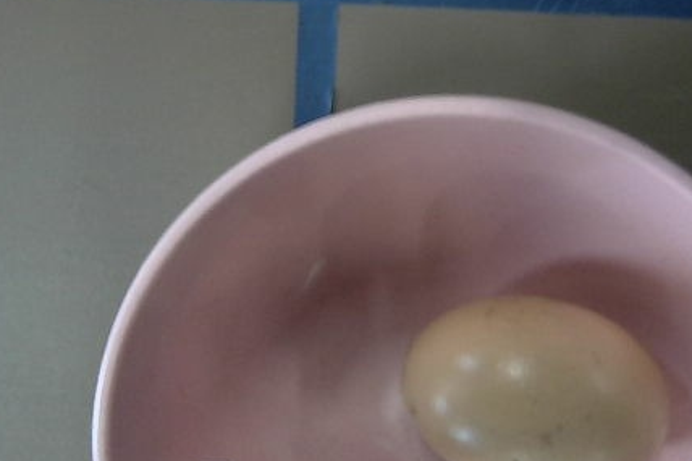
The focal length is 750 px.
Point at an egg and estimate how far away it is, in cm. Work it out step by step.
Pixel: (532, 393)
Edge pixels: (405, 396), (666, 396)
Span in the image = 666 - 405 = 261 px
True span ~ 5.6 cm
Distance from the camera = focal length * true span / span in the image = 750 * 5.6 / 261 = 16.1 cm
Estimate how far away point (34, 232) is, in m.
0.20
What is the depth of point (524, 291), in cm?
18.5
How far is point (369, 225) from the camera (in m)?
0.18
